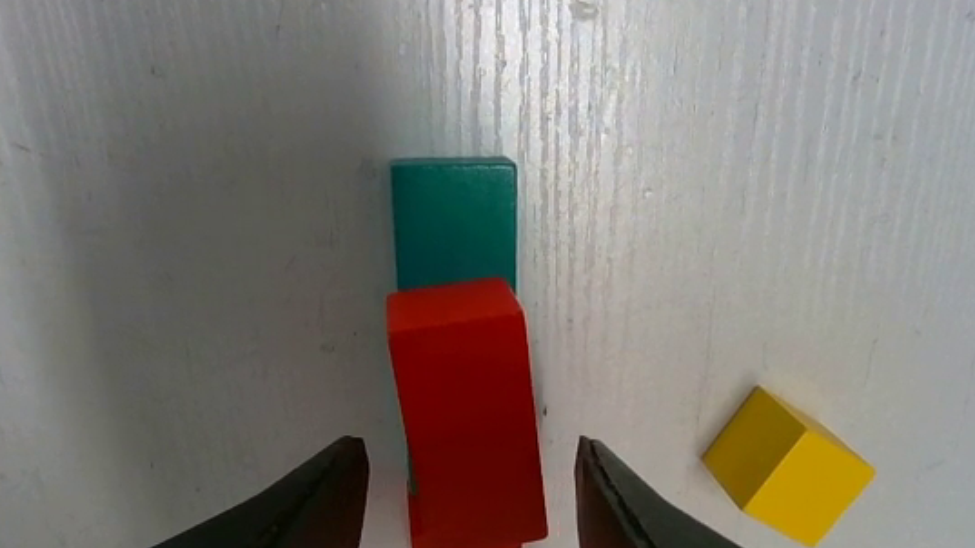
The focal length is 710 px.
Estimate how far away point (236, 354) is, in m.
0.160
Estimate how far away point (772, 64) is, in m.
0.152
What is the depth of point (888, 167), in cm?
16.5
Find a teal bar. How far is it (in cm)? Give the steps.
Location: (453, 202)
Opposite edges: (453, 158), (455, 280)
Span in pixels = √((455 - 453)² + (280 - 158)²) = 122 px
Real span ≈ 2.4 cm
Distance = focal length × real span / span in pixels = 710 × 2.4 / 122 = 14.0 cm
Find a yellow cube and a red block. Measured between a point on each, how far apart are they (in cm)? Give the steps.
Yellow cube: pixel (783, 469), depth ≈ 16.5 cm
Red block: pixel (460, 360), depth ≈ 12.7 cm
Offset in the image plane ≈ 7.7 cm
Depth offset = 16.5 - 12.7 = 3.8 cm
Total distance = √(offset in the image plane² + depth offset²) = √(7.7² + 3.8²) = 8.6 cm
